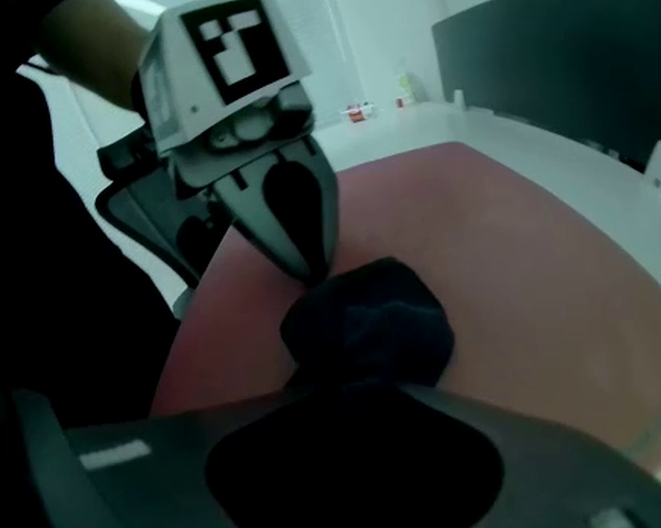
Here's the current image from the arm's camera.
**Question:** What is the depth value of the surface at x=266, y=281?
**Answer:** 8.6 in.

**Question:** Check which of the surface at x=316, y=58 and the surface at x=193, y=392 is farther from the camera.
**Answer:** The surface at x=316, y=58.

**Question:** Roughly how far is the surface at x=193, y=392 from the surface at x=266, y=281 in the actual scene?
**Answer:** 4.5 in.

